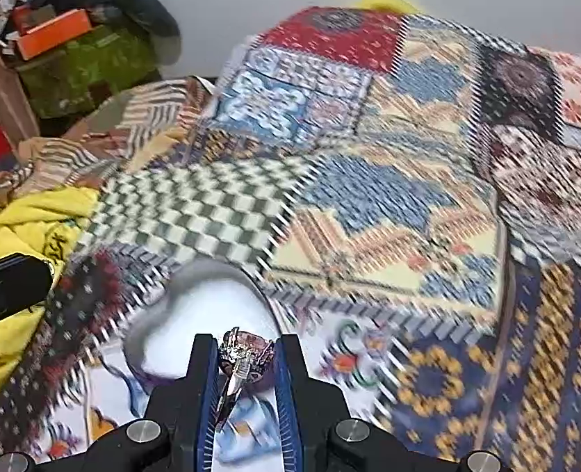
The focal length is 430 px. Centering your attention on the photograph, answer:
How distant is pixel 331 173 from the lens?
0.38 metres

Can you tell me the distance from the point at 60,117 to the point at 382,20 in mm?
1421

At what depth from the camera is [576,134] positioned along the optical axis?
0.54m

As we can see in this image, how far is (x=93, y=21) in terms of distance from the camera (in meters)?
1.37

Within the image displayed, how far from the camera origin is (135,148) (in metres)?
0.99

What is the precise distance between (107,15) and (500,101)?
146.2 centimetres

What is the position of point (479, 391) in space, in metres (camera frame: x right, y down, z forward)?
(0.118, 0.093, 0.233)

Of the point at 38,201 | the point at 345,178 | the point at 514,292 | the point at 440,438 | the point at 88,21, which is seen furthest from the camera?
the point at 88,21

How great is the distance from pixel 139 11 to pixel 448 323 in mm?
1684

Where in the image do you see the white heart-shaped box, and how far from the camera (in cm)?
(207, 315), 27.8 cm

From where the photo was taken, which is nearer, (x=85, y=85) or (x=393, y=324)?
(x=393, y=324)

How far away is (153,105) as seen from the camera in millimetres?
1072

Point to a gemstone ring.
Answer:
(242,354)

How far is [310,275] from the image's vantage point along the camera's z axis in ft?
1.01

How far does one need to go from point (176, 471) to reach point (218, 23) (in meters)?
1.77

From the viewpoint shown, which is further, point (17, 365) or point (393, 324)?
point (17, 365)

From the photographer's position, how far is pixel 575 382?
217 millimetres

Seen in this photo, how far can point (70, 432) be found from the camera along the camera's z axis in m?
0.23

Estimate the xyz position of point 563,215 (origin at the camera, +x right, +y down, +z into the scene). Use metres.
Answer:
(0.322, -0.024, 0.430)
